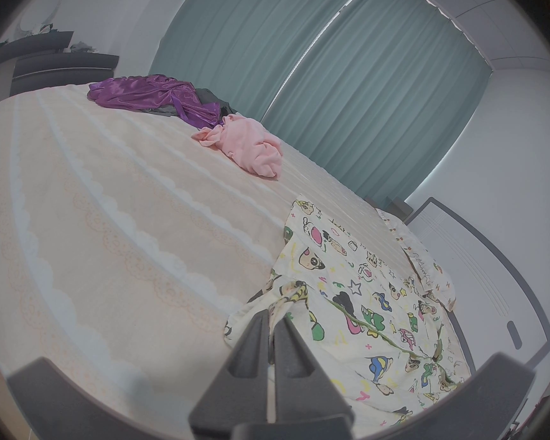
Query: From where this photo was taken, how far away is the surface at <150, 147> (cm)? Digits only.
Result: 20.8
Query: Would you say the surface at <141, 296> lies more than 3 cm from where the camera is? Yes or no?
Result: yes
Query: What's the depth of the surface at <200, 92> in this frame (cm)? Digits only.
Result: 42.3
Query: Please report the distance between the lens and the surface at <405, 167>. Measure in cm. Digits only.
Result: 136.8
